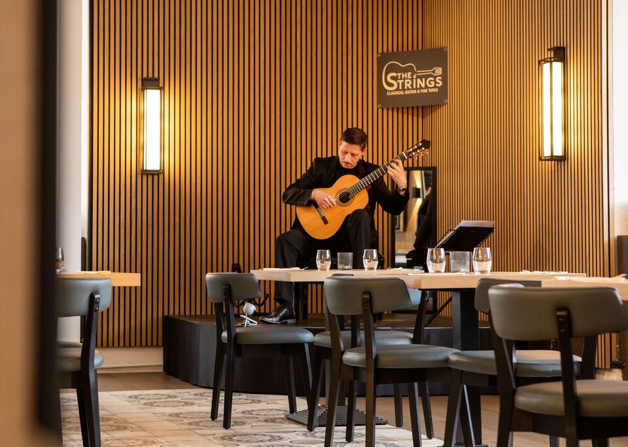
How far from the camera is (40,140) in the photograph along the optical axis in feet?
1.38

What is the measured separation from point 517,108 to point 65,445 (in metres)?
6.23

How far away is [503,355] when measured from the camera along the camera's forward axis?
7.54ft

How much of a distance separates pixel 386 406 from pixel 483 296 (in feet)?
8.12

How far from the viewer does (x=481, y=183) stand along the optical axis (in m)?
6.73

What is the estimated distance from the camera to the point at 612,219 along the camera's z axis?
536 cm

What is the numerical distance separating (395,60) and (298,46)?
0.89 metres

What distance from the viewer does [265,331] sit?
4254 millimetres

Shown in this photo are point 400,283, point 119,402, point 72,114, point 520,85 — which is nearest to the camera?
point 72,114

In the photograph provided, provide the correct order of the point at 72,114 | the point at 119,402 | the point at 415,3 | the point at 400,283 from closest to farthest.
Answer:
1. the point at 72,114
2. the point at 400,283
3. the point at 119,402
4. the point at 415,3

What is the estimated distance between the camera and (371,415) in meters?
3.06

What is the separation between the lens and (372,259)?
4.23 m

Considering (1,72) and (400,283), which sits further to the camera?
(400,283)

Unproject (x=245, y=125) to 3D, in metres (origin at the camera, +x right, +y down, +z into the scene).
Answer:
(-0.62, -0.89, 7.27)

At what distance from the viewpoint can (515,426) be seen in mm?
2176

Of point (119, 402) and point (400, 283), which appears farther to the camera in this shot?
point (119, 402)

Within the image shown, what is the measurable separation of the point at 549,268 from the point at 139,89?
3.76m

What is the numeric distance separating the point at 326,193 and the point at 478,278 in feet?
7.70

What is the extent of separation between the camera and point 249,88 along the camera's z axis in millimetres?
7277

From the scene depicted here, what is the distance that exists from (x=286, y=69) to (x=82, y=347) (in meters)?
4.66

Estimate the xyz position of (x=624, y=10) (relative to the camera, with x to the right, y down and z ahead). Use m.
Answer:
(2.08, -1.43, 5.41)

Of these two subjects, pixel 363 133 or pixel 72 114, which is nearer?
pixel 72 114

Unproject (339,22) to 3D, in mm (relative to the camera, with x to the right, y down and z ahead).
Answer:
(231, -1848, 7414)
